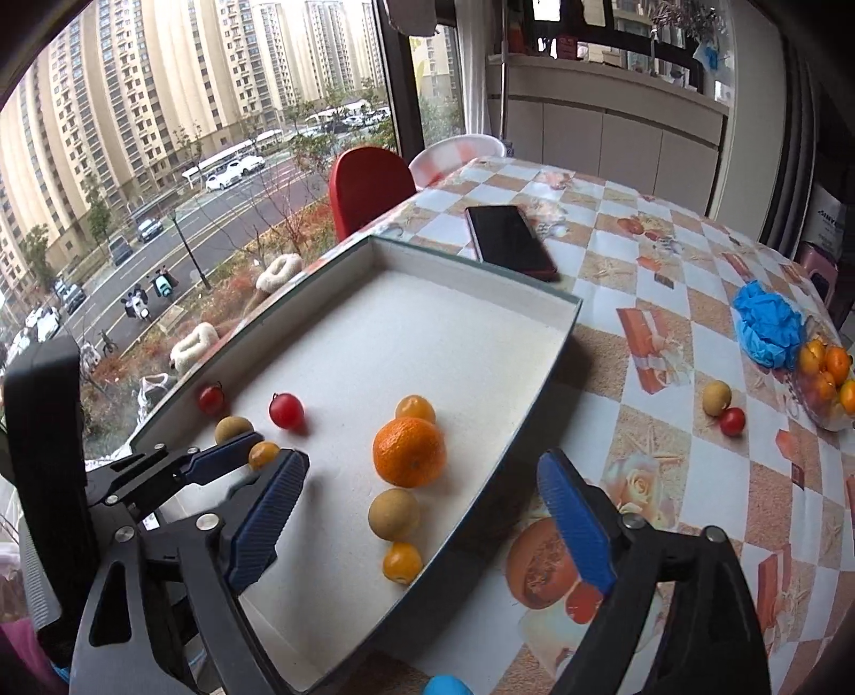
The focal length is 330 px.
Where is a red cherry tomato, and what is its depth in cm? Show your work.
Pixel: (286, 409)
Endpoints: (286, 393), (286, 429)
Apparent span = 429 - 393 = 36 px
True span ≈ 2.2 cm
Distance = focal length * true span / apparent span = 330 * 2.2 / 36 = 20.2 cm
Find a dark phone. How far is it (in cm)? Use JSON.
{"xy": [503, 240], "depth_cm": 32.4}
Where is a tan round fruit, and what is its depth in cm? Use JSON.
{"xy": [393, 512], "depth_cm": 14.3}
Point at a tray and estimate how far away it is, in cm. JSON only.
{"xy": [393, 319], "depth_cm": 26.5}
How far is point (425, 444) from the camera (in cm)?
15.7
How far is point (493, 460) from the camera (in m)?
0.180
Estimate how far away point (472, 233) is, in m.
0.342
